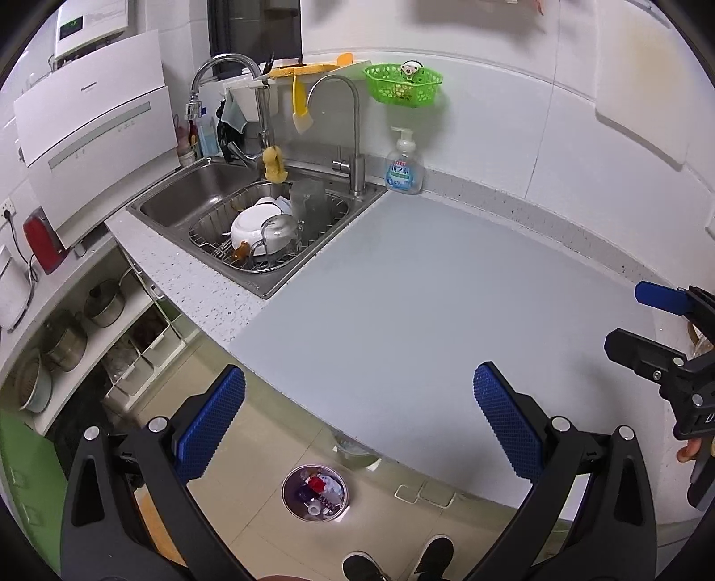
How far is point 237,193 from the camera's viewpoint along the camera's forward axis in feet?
2.11

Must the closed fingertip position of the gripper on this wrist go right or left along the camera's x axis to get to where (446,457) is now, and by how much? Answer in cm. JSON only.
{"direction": "right", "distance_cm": 9.3}

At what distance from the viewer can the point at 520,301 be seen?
0.38 m

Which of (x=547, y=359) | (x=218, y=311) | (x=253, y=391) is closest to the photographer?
(x=547, y=359)

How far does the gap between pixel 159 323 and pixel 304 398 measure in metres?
1.20

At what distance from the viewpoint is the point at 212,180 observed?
0.86 metres

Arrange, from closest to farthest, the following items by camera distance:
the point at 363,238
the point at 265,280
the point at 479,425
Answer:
the point at 479,425, the point at 265,280, the point at 363,238

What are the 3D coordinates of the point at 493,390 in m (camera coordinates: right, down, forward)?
(0.052, 0.039, 0.091)

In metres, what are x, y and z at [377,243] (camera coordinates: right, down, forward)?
(0.035, -0.079, 0.471)

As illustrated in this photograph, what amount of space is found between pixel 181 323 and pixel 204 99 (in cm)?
99.7

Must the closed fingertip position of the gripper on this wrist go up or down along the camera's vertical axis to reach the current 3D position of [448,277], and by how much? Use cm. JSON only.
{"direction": "up", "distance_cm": 5.3}

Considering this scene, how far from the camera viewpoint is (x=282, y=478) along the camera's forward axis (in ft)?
2.77

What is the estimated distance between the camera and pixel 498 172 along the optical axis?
0.49 m

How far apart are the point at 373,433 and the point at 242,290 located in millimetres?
280

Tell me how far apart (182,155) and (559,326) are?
4.041 ft

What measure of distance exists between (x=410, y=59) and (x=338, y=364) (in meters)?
0.60

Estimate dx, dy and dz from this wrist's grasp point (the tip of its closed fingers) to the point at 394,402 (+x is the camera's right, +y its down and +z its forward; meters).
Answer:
(0.041, 0.089, 0.153)

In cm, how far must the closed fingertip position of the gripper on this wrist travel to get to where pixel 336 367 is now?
19.3

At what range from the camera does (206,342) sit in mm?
1263

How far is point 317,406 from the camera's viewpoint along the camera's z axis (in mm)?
281

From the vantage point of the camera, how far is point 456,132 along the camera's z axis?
1.600 feet

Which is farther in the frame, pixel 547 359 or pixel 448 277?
pixel 448 277

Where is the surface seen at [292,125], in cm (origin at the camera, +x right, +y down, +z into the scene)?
(-19.2, -48.1, 68.6)

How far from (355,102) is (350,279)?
35.3 centimetres

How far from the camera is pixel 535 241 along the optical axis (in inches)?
19.32

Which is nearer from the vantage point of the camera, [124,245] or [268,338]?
[268,338]

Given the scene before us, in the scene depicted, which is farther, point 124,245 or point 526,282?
point 124,245
